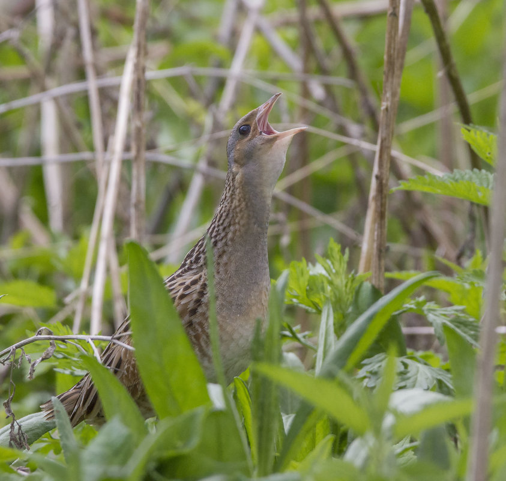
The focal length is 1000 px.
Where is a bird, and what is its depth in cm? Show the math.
Location: (230, 271)
Edge pixels: (98, 424), (300, 127)
Size in pixels = √((300 − 98)² + (424 − 127)²) = 359 px
Actual size ≈ 23.9 cm
Depth = focal length × actual size / size in pixels = 1000 × 23.9 / 359 = 66.6 cm
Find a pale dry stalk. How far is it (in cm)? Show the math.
Location: (111, 193)
Edge pixels: (92, 332), (133, 44)
Size in pixels = √((133 − 92)² + (332 − 44)²) = 291 px
Actual size ≈ 23.5 cm
Depth = focal length × actual size / size in pixels = 1000 × 23.5 / 291 = 80.8 cm
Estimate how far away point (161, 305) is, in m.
0.49
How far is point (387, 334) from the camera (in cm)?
61.7
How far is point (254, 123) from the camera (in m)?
0.72
